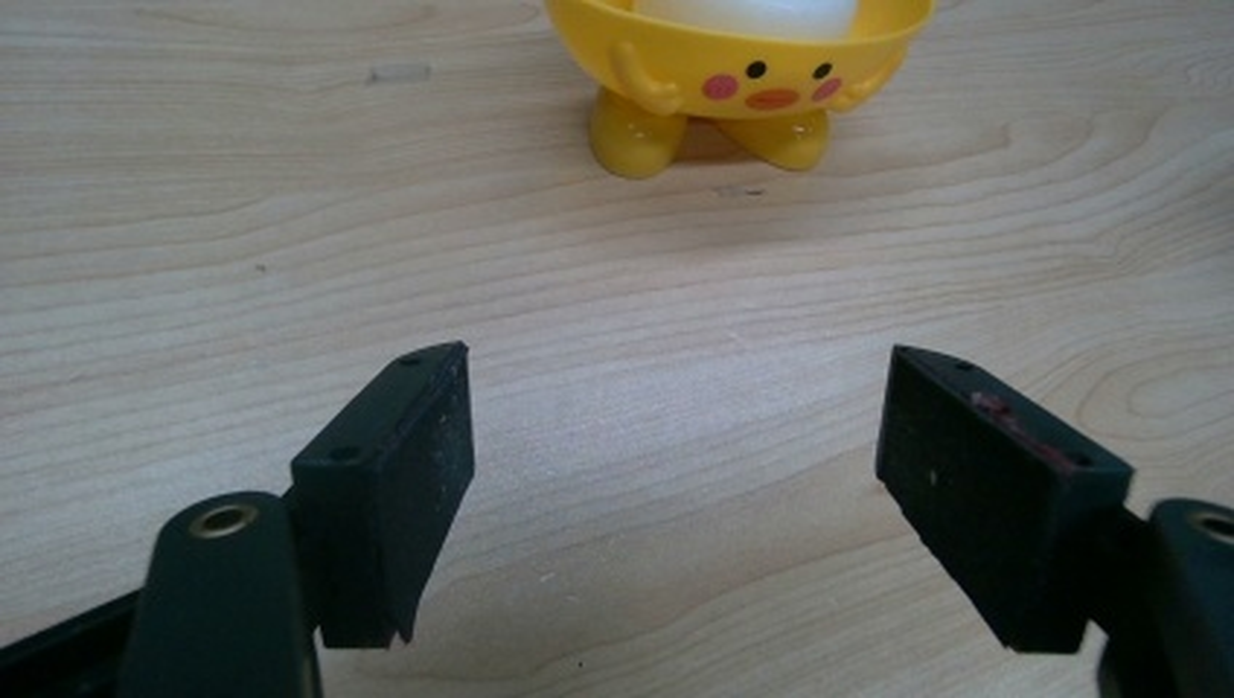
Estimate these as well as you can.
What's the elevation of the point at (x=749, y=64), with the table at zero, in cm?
5.0

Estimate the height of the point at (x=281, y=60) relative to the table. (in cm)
0.0

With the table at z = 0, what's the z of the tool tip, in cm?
4.9

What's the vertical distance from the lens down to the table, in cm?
14.4

